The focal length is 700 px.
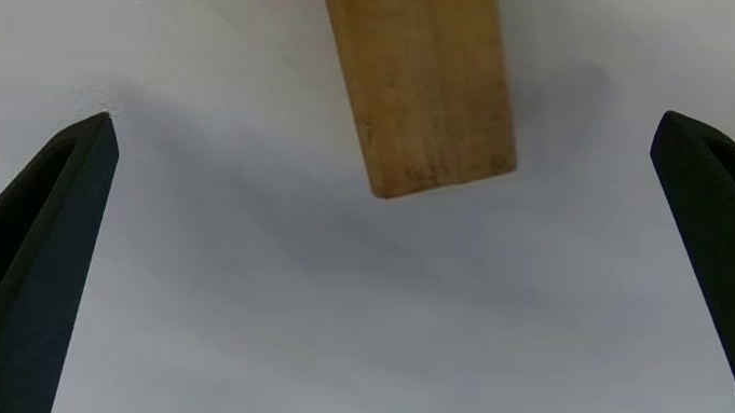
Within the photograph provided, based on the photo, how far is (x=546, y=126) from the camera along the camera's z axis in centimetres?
15.6

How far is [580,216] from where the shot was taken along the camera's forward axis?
169mm

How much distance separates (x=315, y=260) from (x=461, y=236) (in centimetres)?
3.6

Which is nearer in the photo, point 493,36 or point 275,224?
point 493,36

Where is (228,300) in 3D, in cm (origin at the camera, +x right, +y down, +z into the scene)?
(-3.5, 2.3, 17.3)

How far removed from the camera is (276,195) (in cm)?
15.9

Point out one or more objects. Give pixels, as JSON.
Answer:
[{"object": "long flat bar", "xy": [411, 22]}]

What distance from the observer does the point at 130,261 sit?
16.5 centimetres

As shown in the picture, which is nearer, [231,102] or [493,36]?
[493,36]

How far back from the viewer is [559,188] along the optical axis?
16.5 cm

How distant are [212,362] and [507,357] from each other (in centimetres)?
7.9

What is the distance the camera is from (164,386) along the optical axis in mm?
186

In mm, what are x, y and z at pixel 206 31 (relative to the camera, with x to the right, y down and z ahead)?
(-33, -36, 138)

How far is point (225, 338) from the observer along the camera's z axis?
18.0 cm

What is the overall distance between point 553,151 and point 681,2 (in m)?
0.040

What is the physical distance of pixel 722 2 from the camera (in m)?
0.144

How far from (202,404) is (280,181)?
0.073 meters
